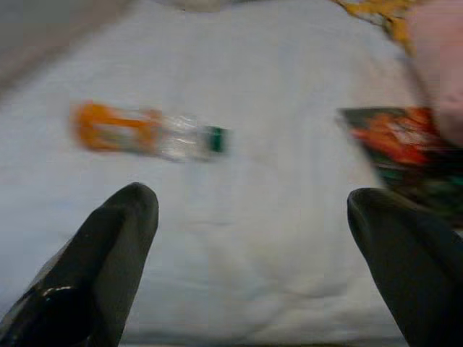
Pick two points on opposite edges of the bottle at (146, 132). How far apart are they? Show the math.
Actual size ≈ 18.7 cm
Edge pixels: (75, 123), (224, 142)
Apparent size = √((224 - 75)² + (142 - 123)²) = 150 px
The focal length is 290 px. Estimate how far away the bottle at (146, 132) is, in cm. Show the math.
Distance from the camera = focal length × actual size / apparent size = 290 × 18.7 / 150 = 36.2 cm
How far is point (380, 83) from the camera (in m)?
0.546
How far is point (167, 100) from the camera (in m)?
0.514
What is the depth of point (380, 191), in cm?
9.4
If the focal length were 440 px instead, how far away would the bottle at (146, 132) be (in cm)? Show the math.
Distance from the camera = focal length × actual size / apparent size = 440 × 18.7 / 150 = 54.9 cm
